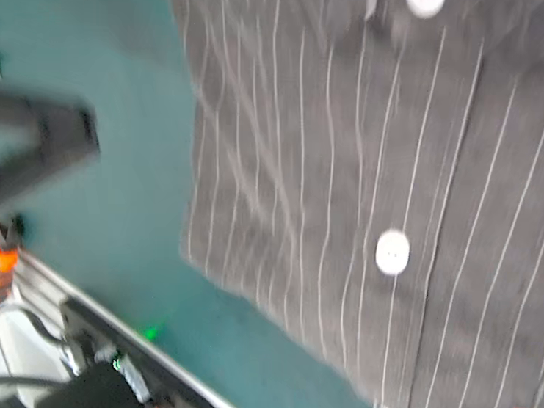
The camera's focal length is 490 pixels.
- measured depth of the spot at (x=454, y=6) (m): 0.121
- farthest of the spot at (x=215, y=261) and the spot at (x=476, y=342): spot at (x=215, y=261)
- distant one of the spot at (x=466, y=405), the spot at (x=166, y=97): spot at (x=166, y=97)
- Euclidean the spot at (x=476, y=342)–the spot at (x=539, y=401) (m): 0.030
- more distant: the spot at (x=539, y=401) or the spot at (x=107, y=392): spot at (x=107, y=392)
